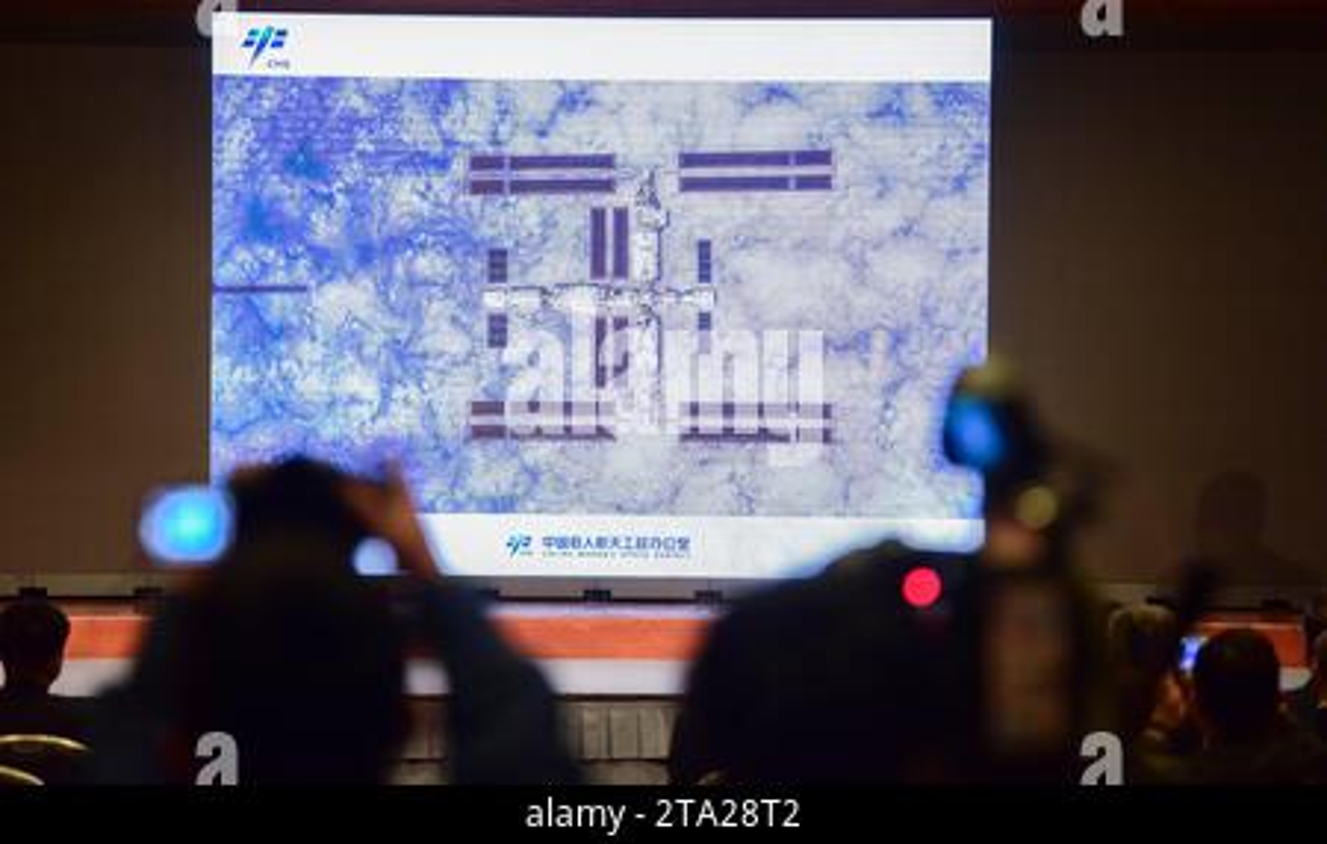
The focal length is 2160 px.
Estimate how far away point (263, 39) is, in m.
1.581
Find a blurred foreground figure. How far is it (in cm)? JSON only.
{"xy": [322, 650], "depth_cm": 127.2}
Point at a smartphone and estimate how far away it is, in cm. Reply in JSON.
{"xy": [216, 529], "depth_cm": 133.7}
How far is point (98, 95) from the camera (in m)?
1.982
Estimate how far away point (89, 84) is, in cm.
195.2
